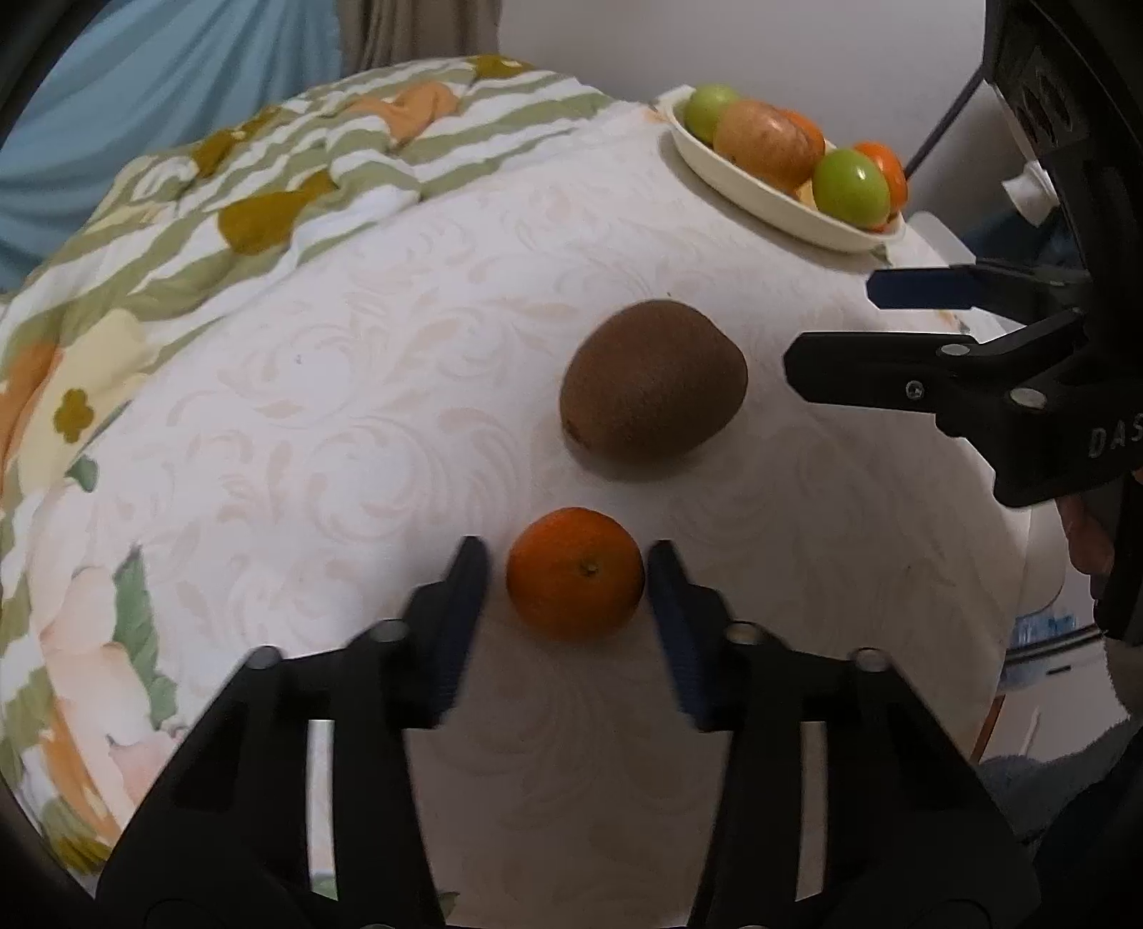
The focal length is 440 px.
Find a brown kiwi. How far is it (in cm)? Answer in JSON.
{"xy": [654, 386], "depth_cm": 12.4}
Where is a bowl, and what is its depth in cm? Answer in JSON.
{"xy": [744, 183], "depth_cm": 20.8}
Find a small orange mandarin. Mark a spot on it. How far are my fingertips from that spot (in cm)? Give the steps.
Where the fingertips would meet: at (568, 552), depth ≈ 13.1 cm
Small orange mandarin: at (576, 572), depth ≈ 10.2 cm
Ahead = object depth - fingertip depth = 10.2 - 13.1 = -2.9 cm
Right of the fingertips ≈ 0.2 cm
Down from the fingertips ≈ -0.2 cm
Straight-line distance = sqrt(ahead^2 + right^2 + down^2) = sqrt((-2.9)^2 + 0.2^2 + (-0.2)^2) = 2.9 cm
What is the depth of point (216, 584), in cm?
10.9
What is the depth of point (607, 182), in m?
0.23
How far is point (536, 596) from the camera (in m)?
0.10
